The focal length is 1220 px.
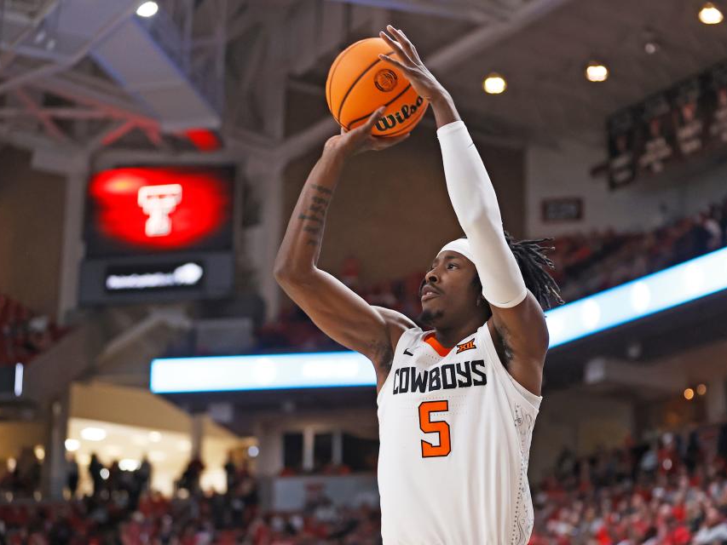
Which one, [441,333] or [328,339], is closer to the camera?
[441,333]

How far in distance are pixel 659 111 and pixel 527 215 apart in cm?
388

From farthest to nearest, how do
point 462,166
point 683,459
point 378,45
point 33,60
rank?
point 33,60 → point 683,459 → point 378,45 → point 462,166

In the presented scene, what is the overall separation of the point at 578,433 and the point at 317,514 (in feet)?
17.1

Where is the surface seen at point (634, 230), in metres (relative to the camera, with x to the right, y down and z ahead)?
(4.87, -0.76, 21.83)

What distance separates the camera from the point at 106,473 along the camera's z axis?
2438 centimetres

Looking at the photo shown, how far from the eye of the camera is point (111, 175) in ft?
76.0

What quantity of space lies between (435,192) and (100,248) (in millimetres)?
6402

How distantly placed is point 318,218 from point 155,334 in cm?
2078

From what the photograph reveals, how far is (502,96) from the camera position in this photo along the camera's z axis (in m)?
21.4

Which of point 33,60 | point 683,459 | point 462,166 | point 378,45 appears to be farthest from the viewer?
point 33,60

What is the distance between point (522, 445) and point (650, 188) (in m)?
19.1

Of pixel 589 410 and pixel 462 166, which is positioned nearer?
pixel 462 166

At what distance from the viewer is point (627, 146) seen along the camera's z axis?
2099 cm

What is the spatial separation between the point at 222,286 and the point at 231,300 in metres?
0.93

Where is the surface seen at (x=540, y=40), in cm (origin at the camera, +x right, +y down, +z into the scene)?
(278, -364, 1904)

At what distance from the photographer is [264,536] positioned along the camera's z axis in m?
18.3

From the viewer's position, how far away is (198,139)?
20.9m

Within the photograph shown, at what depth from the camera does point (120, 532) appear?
65.8 ft

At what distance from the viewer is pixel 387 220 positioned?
2348cm

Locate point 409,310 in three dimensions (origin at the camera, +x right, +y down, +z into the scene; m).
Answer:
(0.76, 0.63, 20.15)

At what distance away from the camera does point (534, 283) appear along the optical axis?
3858mm

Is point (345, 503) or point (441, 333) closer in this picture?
point (441, 333)
